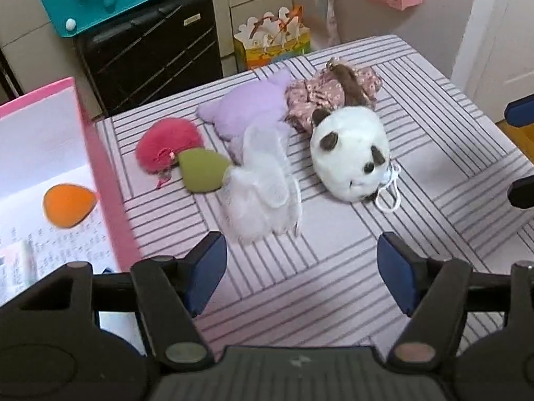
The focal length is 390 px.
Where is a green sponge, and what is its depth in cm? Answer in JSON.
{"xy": [202, 169], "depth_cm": 33.7}
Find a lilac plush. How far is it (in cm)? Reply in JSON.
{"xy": [249, 109], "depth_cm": 37.8}
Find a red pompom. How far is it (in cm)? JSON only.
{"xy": [168, 145], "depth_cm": 34.6}
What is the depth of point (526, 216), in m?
0.342
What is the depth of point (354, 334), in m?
0.274
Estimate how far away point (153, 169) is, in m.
0.350
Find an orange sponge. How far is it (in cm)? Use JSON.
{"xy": [68, 203], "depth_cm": 30.3}
